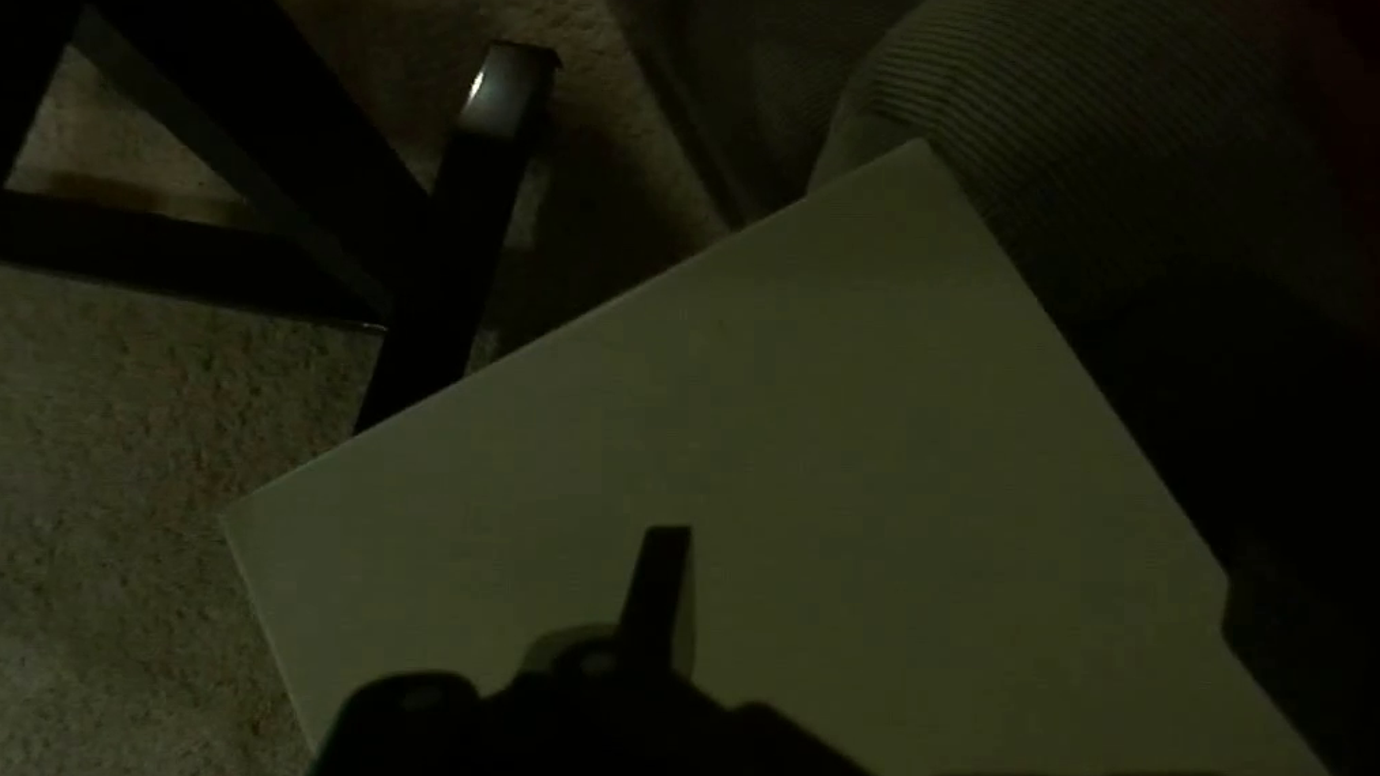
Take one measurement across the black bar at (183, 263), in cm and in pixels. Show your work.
Actual span ≈ 7.9 cm
Edges: (178, 295), (191, 223)
Span in the image = sqrt((191 - 178)^2 + (295 - 223)^2) = 73 px
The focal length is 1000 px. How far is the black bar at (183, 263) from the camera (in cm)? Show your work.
Depth = focal length * actual span / span in the image = 1000 * 7.9 / 73 = 108.2 cm
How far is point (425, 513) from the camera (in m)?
0.309
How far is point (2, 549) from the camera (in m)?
1.081
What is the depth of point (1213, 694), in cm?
27.8
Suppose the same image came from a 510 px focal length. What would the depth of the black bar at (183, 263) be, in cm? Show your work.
Depth = focal length * actual span / span in the image = 510 * 7.9 / 73 = 55.2 cm
